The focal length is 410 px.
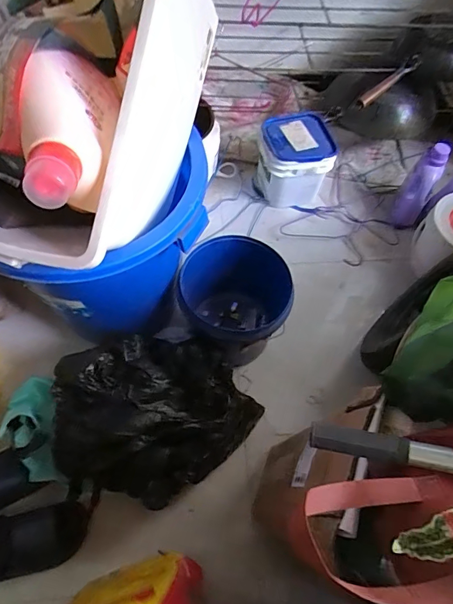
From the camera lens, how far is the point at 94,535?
0.906 meters

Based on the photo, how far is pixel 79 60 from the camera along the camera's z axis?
0.588 meters

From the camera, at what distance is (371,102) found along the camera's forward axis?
1.388 m

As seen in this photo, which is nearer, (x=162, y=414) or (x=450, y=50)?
(x=162, y=414)

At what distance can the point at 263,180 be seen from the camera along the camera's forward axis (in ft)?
4.453

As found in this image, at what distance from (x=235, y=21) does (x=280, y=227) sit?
0.615 metres

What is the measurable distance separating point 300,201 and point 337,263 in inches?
10.01

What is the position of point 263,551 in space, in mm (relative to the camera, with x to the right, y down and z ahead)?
(79, 534, 885)

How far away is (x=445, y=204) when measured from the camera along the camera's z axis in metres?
1.214

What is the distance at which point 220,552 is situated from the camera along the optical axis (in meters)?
0.899

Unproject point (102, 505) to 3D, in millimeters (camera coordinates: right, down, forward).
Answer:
(-279, 458, 932)

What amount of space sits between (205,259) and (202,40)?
47.2cm

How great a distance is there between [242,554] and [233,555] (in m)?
0.019

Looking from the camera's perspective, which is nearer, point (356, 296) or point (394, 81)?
point (394, 81)

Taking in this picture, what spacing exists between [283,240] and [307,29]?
2.253 feet

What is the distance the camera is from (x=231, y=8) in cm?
120.5

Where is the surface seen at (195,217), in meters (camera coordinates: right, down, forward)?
(-0.056, -0.153, 0.746)

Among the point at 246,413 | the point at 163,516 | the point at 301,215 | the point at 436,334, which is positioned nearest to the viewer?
the point at 436,334

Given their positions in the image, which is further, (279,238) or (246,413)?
(279,238)

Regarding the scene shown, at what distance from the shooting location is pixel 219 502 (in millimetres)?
942

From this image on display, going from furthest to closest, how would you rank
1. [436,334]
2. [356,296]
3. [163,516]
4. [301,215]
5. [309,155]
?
[356,296]
[301,215]
[309,155]
[163,516]
[436,334]

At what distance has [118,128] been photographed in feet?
1.743

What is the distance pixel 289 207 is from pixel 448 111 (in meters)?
0.810
